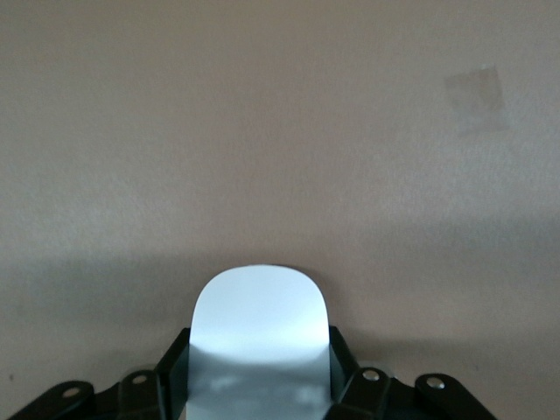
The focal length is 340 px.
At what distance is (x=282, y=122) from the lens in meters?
0.15

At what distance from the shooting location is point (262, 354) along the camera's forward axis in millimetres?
134

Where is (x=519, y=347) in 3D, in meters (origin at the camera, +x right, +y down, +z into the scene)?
(0.101, 0.058, 0.144)

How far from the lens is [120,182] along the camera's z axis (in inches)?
6.24

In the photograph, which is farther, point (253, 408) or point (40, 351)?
point (40, 351)

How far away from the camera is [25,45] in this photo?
16.4cm

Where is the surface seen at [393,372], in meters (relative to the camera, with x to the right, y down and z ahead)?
(0.048, 0.070, 0.148)

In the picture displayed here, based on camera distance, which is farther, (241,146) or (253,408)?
(241,146)

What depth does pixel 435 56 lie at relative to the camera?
0.495 ft

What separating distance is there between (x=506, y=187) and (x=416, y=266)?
0.05 meters

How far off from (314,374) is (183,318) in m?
0.06

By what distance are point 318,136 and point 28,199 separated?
14.2 centimetres

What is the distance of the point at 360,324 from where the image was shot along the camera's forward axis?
0.15m

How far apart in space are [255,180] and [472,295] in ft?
0.35

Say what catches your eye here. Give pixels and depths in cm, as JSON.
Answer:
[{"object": "white mouse", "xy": [258, 318], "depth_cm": 13.9}]

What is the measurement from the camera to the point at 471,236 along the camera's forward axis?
147 mm

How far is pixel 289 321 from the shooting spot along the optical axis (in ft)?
0.45
